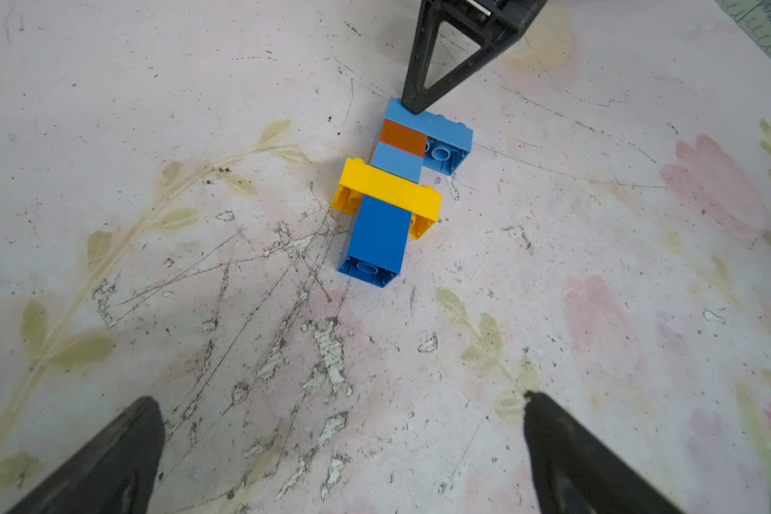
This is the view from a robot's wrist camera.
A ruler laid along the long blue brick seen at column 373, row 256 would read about 4.9 centimeters.
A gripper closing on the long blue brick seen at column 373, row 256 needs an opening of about 3.3 centimeters.
